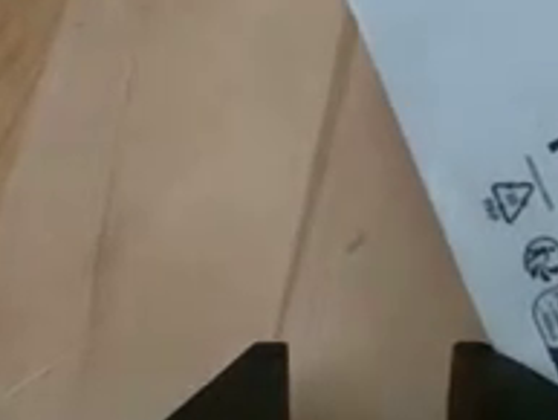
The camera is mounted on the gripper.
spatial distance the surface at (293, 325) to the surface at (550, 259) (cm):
3.6
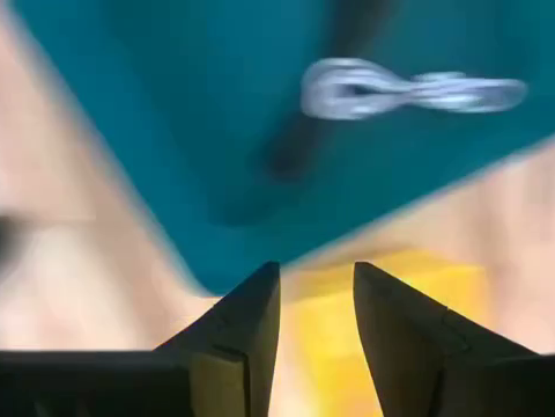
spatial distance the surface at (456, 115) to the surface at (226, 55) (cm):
15.1
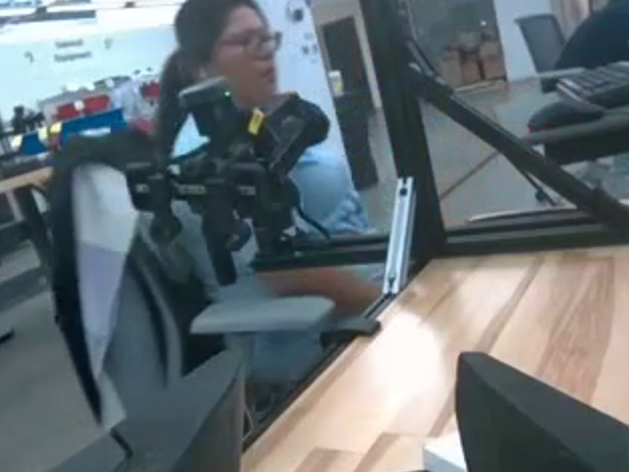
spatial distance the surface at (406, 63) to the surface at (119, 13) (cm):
410.8
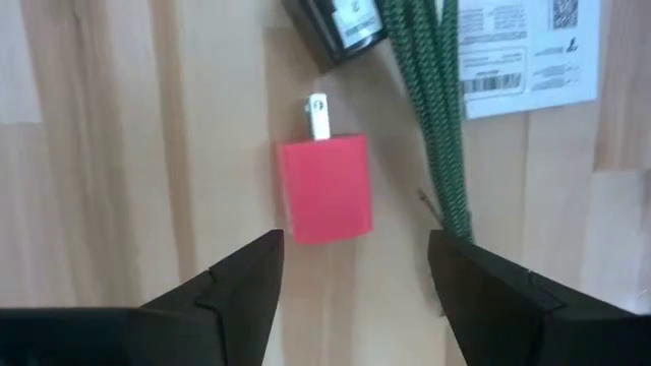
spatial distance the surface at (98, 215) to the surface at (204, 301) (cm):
10.9
